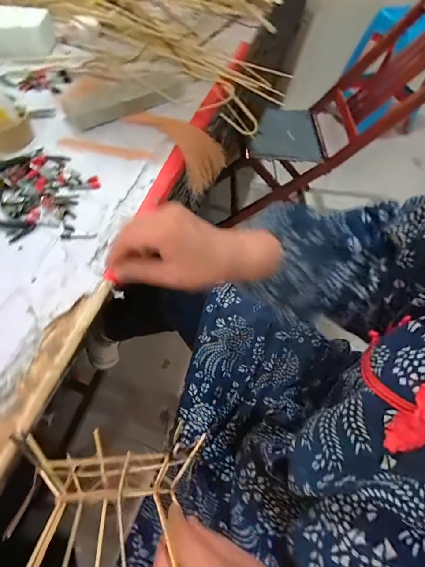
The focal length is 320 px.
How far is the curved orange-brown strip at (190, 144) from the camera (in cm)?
56.3
